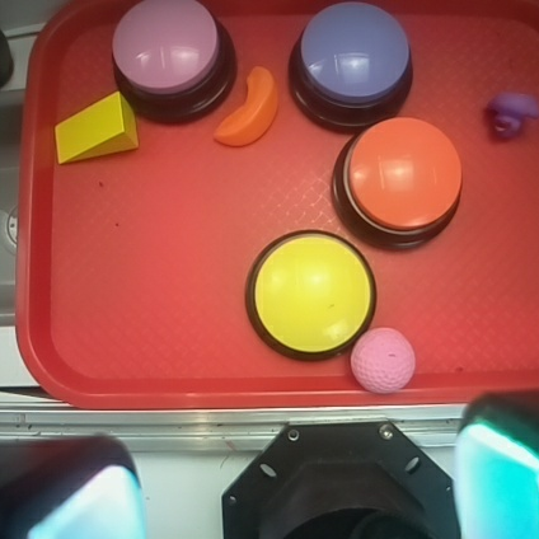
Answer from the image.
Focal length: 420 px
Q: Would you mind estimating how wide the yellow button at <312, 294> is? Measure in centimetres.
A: Just about 8.3 centimetres.
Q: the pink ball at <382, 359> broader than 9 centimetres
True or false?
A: false
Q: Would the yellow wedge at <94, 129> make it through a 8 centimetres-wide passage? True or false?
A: true
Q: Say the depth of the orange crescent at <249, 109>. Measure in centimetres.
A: About 27.7 centimetres.
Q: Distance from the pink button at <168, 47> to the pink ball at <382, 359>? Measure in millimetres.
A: 239 millimetres
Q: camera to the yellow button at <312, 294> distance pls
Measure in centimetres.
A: 25.9 centimetres from the camera.
